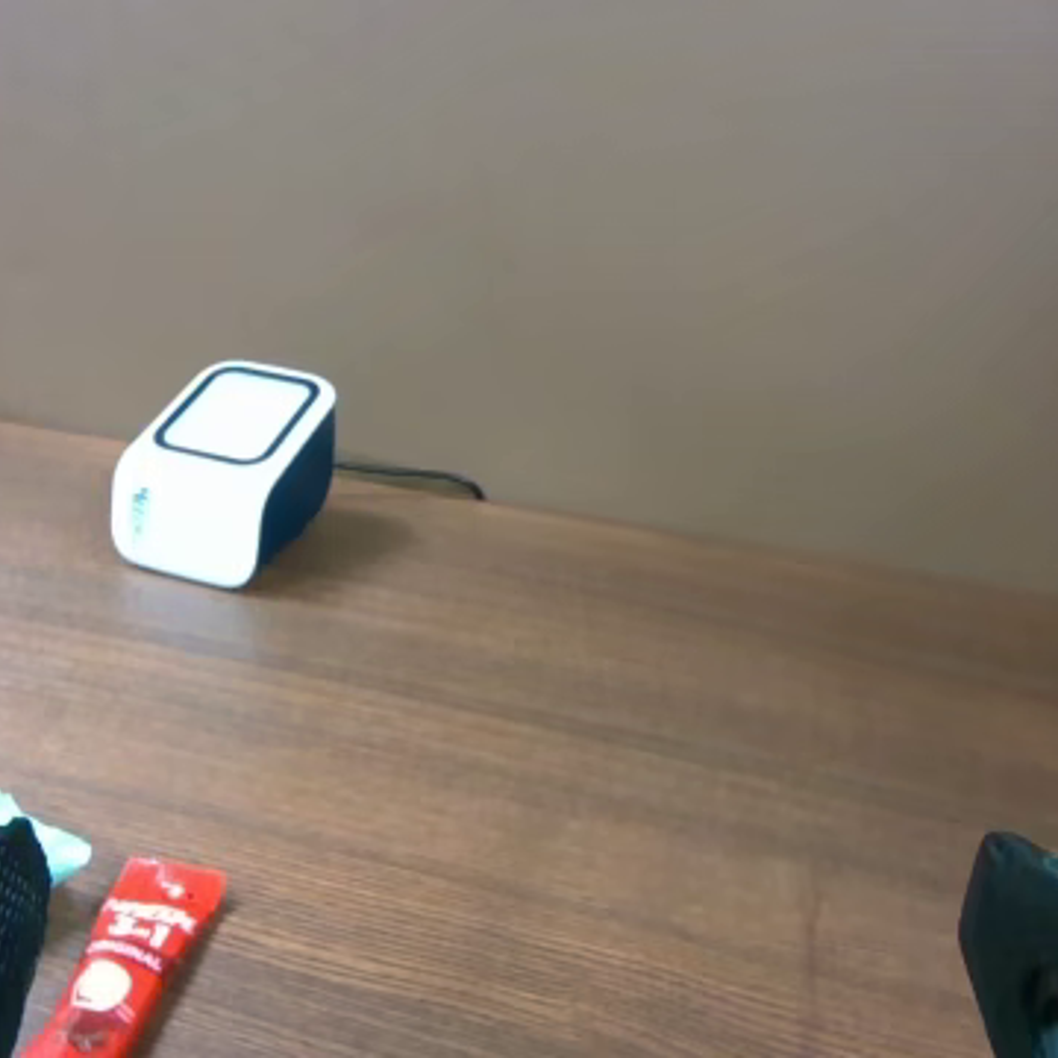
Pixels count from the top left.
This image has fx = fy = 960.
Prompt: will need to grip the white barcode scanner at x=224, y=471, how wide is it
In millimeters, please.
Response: Best guess: 110 mm.

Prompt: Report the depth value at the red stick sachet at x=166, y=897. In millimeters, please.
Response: Roughly 307 mm.

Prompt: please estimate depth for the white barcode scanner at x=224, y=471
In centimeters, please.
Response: 49 cm from the camera.

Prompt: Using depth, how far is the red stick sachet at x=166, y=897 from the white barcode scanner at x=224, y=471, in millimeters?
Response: roughly 242 mm

